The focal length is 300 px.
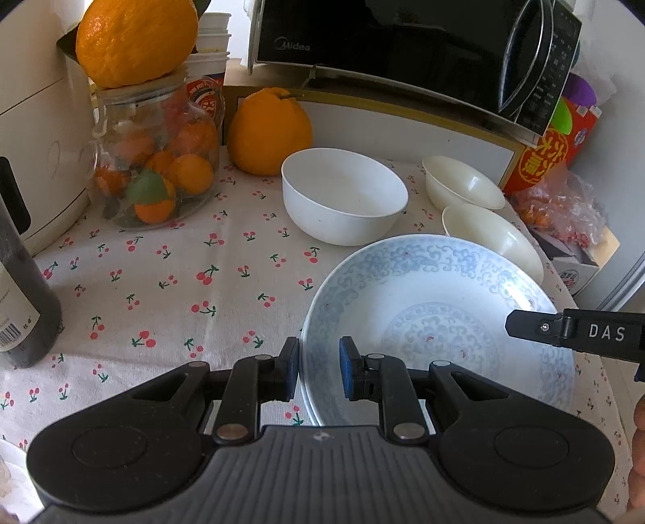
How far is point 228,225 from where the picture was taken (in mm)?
247

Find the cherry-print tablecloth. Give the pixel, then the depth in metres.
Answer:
(161,282), 0.197 metres

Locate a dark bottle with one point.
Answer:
(20,306)

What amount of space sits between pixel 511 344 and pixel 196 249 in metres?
0.24

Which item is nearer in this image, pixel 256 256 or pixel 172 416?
pixel 172 416

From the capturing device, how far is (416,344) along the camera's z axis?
0.18m

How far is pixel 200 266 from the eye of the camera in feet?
0.70

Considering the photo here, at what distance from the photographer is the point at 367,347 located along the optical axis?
172 mm

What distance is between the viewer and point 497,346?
17.3 cm

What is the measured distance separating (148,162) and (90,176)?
5.2 cm

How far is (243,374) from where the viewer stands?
3.45 inches

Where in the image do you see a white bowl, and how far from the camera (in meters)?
(343, 193), 0.289 meters

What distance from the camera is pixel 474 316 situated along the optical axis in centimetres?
18.8

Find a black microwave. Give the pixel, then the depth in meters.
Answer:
(403, 44), 0.265 meters

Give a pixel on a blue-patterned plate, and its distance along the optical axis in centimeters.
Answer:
[435, 318], 19.0 centimeters

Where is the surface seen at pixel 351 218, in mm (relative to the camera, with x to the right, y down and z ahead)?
(23, -39, 212)

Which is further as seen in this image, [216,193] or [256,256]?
[216,193]

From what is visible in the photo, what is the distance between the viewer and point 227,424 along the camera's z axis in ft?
0.20

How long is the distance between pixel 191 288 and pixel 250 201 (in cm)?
11.3

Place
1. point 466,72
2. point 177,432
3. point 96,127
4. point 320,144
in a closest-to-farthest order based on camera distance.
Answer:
point 177,432 → point 96,127 → point 466,72 → point 320,144

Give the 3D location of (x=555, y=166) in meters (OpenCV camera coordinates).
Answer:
(0.543, -0.245, 0.497)

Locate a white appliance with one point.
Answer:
(32, 120)

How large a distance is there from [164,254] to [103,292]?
0.06 meters
